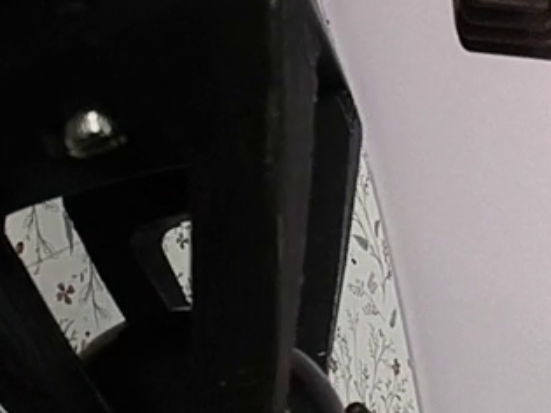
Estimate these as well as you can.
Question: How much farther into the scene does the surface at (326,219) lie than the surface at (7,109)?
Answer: About 45mm

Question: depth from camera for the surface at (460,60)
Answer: About 680mm

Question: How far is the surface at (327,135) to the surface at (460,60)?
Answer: About 634mm

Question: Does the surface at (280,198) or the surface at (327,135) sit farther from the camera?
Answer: The surface at (327,135)

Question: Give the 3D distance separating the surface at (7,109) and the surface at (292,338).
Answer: About 44mm

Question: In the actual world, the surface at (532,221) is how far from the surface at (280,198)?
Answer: About 642mm

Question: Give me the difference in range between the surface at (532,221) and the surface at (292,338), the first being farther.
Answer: About 562mm

